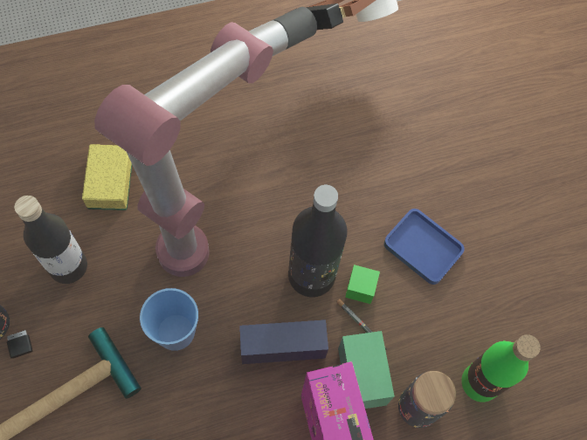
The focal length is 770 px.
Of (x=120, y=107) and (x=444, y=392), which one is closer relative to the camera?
(x=120, y=107)

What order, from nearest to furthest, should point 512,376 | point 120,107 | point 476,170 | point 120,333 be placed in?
1. point 120,107
2. point 512,376
3. point 120,333
4. point 476,170

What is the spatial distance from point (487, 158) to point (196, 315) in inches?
22.74

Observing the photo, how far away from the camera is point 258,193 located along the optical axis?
4.209ft

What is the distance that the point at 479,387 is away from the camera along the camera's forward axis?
110.2 centimetres

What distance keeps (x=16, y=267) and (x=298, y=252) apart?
465 millimetres

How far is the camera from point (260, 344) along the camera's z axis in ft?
3.69

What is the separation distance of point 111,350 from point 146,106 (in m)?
0.47

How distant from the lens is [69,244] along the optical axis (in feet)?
3.66

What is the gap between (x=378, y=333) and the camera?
111.9 centimetres

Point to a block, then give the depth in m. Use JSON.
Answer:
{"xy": [283, 341], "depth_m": 1.126}

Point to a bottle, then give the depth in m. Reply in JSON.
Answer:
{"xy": [51, 242], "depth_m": 1.074}

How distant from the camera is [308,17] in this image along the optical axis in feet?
3.79

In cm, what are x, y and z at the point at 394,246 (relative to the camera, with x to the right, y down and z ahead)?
(16.5, 4.3, 125.1)

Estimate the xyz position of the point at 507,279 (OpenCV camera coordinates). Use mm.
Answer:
(348, 97, 1239)

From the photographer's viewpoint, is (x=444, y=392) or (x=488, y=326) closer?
(x=444, y=392)

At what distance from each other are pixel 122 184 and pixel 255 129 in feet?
0.81

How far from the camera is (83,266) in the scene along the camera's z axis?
3.944ft

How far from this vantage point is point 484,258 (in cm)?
125.2

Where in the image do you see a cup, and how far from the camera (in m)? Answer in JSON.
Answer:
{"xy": [169, 318], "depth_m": 1.190}
